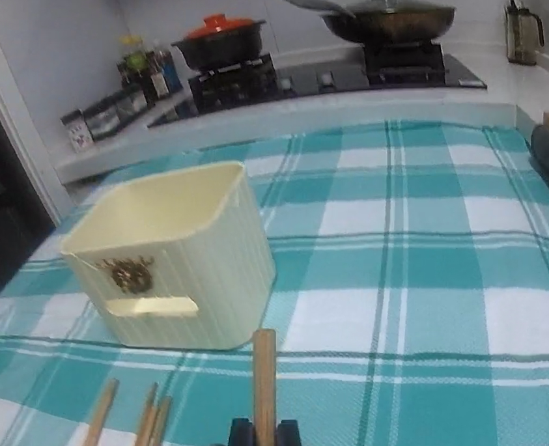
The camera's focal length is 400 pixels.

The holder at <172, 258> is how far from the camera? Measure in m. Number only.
0.287

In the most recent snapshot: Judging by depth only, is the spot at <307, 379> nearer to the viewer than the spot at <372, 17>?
Yes

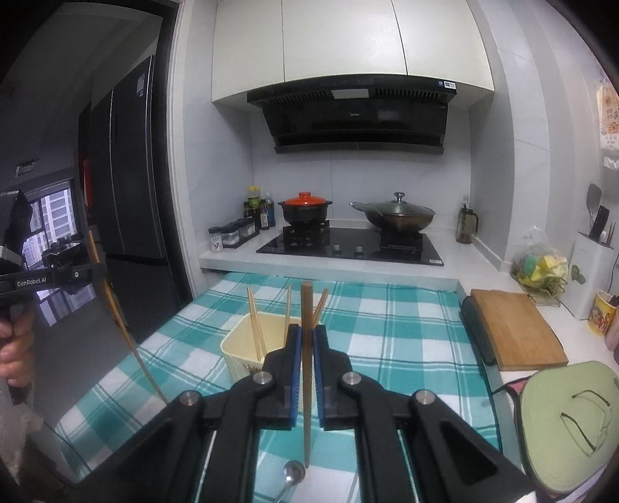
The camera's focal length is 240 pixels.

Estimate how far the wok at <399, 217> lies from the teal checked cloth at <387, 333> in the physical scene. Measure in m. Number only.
0.468

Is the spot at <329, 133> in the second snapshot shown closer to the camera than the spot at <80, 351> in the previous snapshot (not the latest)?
No

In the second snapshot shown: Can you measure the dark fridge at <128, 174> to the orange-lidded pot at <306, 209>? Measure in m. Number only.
0.917

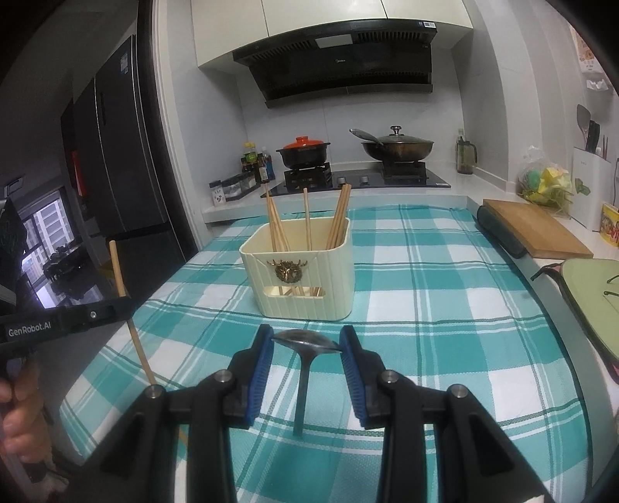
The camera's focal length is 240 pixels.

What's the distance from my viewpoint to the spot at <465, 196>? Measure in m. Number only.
0.623

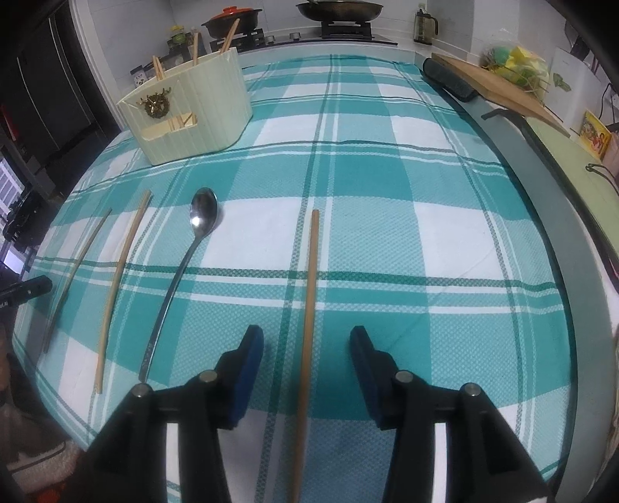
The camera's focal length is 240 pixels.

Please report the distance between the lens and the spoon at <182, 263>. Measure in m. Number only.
0.184

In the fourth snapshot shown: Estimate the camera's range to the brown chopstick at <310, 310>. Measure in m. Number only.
0.156

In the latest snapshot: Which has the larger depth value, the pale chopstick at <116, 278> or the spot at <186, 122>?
spot at <186, 122>

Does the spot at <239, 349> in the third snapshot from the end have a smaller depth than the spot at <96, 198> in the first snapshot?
Yes

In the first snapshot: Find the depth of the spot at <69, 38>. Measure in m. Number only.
0.959

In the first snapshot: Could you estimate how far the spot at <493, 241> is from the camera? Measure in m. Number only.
0.385

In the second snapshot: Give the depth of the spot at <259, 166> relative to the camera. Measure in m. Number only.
1.322

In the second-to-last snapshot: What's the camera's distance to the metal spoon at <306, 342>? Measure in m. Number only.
0.107

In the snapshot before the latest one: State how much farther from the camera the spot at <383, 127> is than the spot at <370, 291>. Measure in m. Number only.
0.647

